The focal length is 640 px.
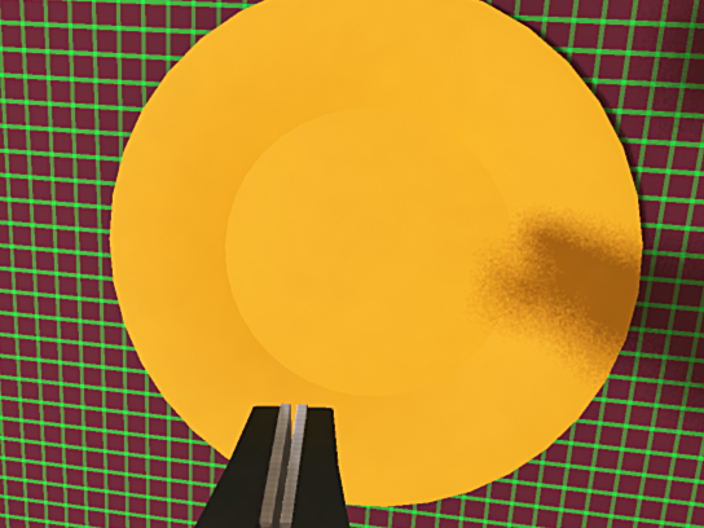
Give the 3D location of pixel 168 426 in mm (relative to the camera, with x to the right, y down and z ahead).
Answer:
(-88, 78, 305)

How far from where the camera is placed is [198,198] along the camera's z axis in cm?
27.3

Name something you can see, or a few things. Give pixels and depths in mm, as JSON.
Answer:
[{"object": "plate", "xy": [378, 234], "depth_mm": 269}]

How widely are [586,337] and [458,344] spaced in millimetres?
52

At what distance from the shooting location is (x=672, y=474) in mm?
274

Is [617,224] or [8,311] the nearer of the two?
[617,224]

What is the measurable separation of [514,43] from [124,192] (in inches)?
6.54

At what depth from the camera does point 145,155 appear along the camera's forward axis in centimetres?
26.6

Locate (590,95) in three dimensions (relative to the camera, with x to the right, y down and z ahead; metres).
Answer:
(0.088, -0.062, 0.235)

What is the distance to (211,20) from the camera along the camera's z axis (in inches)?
10.51

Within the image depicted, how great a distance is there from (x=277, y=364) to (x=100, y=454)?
106 mm

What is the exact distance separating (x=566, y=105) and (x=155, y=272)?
180 mm

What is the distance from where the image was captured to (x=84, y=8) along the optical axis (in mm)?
274

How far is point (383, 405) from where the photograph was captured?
0.281 m

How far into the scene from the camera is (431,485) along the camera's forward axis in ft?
0.899

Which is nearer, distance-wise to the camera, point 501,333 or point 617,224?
point 617,224

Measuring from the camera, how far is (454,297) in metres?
0.269
